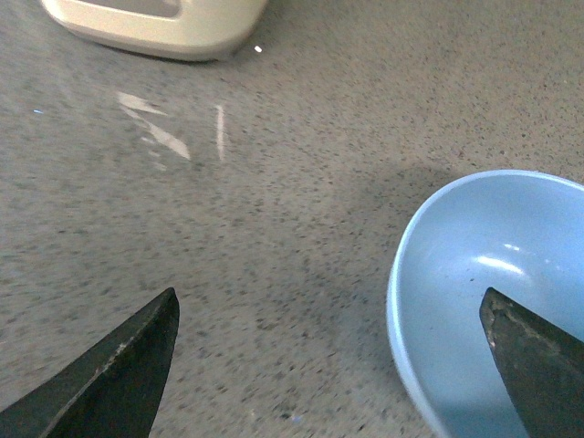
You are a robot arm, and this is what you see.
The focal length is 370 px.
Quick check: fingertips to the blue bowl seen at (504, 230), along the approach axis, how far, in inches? 3.1
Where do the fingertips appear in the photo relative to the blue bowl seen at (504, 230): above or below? below
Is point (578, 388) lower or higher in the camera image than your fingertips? lower
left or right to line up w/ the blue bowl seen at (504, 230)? right
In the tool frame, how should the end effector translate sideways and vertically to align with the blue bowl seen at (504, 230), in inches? 3.9 to the right, then 1.0 down
